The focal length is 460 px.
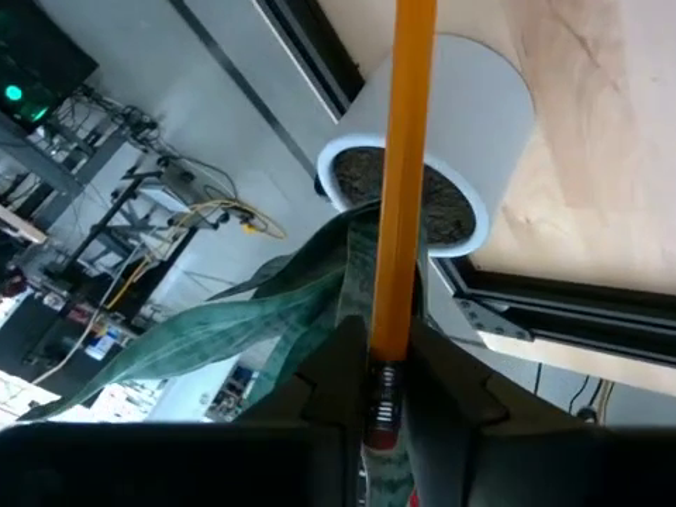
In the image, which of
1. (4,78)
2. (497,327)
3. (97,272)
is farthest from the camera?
(97,272)

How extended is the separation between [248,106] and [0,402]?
9.707 feet

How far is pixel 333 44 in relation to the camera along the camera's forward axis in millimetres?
261

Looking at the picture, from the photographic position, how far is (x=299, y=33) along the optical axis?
0.249 metres

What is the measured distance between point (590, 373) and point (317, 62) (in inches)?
15.93

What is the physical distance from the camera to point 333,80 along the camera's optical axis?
0.877 ft

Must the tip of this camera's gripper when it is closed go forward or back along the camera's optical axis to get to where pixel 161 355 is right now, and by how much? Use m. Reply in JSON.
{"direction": "forward", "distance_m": 0.073}

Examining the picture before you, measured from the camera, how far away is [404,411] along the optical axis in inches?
3.57

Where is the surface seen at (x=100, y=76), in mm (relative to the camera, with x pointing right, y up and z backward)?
(-1213, 904, -2324)

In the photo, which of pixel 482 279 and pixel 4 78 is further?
pixel 4 78

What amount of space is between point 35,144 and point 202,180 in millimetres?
884

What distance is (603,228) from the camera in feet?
0.938

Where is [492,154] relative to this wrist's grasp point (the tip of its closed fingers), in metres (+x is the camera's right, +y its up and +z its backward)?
(0.061, 0.066, -0.101)

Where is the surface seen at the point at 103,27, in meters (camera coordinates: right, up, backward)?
(-0.997, 0.962, -1.934)

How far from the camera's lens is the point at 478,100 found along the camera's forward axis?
210 mm

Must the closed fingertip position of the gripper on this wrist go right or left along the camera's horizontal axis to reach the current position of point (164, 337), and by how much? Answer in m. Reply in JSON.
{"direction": "left", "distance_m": 0.079}

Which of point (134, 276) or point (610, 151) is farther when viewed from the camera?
point (134, 276)

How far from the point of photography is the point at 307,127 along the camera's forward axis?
6.031 ft

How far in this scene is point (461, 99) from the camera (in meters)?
0.207

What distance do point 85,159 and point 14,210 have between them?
452mm

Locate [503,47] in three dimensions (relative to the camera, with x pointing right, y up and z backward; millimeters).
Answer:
(79, 98, -217)

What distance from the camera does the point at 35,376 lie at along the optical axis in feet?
7.793

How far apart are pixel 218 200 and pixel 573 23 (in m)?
2.802

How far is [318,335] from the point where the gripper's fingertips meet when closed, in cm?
8.5

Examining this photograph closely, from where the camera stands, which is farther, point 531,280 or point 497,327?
point 497,327

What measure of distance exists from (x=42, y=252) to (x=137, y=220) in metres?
0.632

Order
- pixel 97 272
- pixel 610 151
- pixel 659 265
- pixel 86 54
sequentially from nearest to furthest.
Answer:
1. pixel 610 151
2. pixel 659 265
3. pixel 86 54
4. pixel 97 272
